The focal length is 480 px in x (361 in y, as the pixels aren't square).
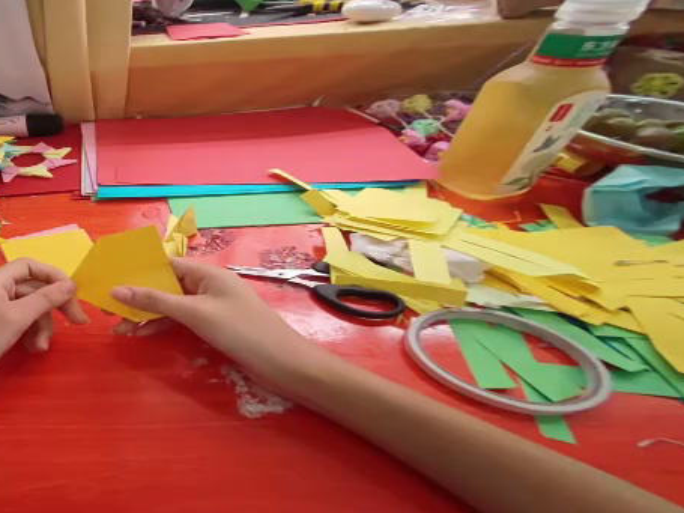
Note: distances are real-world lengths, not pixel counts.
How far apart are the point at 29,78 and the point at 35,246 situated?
28.5 cm

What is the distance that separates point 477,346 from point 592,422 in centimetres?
6.0

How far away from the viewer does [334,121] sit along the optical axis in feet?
2.074

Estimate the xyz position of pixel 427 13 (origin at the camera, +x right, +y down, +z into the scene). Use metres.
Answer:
(0.094, -0.361, 0.633)

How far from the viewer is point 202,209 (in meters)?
0.439

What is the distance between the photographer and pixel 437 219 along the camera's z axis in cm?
45.8

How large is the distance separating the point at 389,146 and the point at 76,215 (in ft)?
1.127

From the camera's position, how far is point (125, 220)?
0.404 m

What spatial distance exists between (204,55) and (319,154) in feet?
0.630

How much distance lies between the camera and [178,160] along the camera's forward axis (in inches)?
19.15

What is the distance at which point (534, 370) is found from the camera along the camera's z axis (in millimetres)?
376

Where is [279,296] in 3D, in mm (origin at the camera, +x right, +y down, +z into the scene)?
(-38, 39, 370)

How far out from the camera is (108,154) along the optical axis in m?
0.474

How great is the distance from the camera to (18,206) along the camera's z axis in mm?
380

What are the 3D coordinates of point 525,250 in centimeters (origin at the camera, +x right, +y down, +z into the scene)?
(11.1, -0.8, 44.8)

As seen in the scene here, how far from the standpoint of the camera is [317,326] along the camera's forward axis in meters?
0.357
